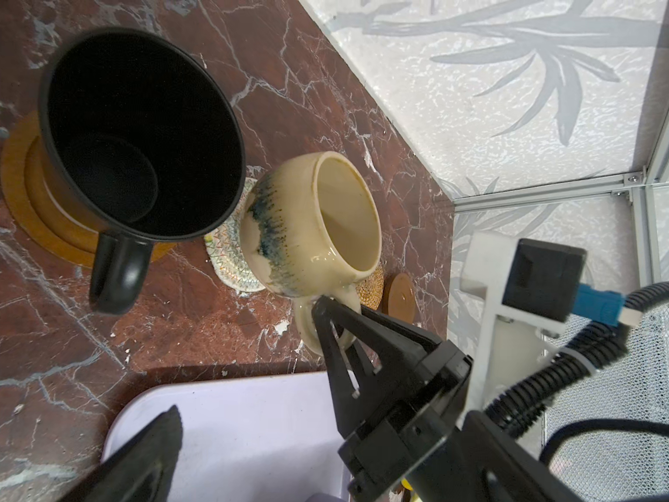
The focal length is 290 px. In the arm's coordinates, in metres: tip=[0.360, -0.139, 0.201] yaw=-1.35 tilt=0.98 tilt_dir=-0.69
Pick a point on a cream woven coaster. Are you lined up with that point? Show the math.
Cream woven coaster: pixel (229, 262)
Where the gripper would land if it went straight down: (120, 348)
Gap right in the image ≈ 0.083 m
Gap up in the image ≈ 0.062 m
Image right, in the arm's axes = (cos(yaw), sin(yaw)) = (cos(-1.35), sin(-1.35)) = (0.219, -0.976)
Image up, in the arm's axes = (-sin(yaw), cos(yaw)) = (0.976, 0.219)
Move = gap right · image right + gap up · image up = 0.083 · (0.219, -0.976) + 0.062 · (0.976, 0.219) = (0.079, -0.067) m
Goal = tip + move = (0.360, -0.139) + (0.079, -0.067) = (0.439, -0.206) m
Distance to move = √(0.079² + (-0.067)²) = 0.104 m
Lined up (within 0.02 m)? 0.104 ≥ 0.02, so no
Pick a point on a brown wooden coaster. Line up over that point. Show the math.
Brown wooden coaster: pixel (25, 199)
Where the gripper would land if it went straight down: (120, 348)
Gap right in the image ≈ -0.055 m
Gap up in the image ≈ 0.091 m
Image right, in the arm's axes = (cos(yaw), sin(yaw)) = (cos(-1.35), sin(-1.35)) = (0.219, -0.976)
Image up, in the arm's axes = (-sin(yaw), cos(yaw)) = (0.976, 0.219)
Move = gap right · image right + gap up · image up = -0.055 · (0.219, -0.976) + 0.091 · (0.976, 0.219) = (0.077, 0.074) m
Goal = tip + move = (0.360, -0.139) + (0.077, 0.074) = (0.437, -0.065) m
Distance to move = √(0.077² + 0.074²) = 0.107 m
Already lined up (within 0.02 m)? 0.107 ≥ 0.02, so no
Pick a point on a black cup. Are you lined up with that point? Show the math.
Black cup: pixel (139, 131)
Where the gripper would land if it went straight down: (120, 348)
Gap right in the image ≈ -0.006 m, ignoring height (the point only appears right of the landing spot because of the viewpoint)
Gap up in the image ≈ 0.140 m
Image right, in the arm's axes = (cos(yaw), sin(yaw)) = (cos(-1.35), sin(-1.35)) = (0.219, -0.976)
Image up, in the arm's axes = (-sin(yaw), cos(yaw)) = (0.976, 0.219)
Move = gap right · image right + gap up · image up = -0.006 · (0.219, -0.976) + 0.140 · (0.976, 0.219) = (0.135, 0.037) m
Goal = tip + move = (0.360, -0.139) + (0.135, 0.037) = (0.495, -0.102) m
Distance to move = √(0.135² + 0.037²) = 0.140 m
Lined up (within 0.02 m)? 0.140 ≥ 0.02, so no
